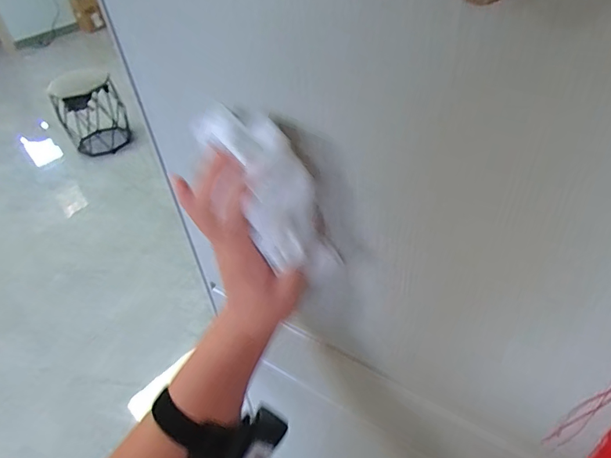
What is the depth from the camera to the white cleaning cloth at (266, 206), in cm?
28.8
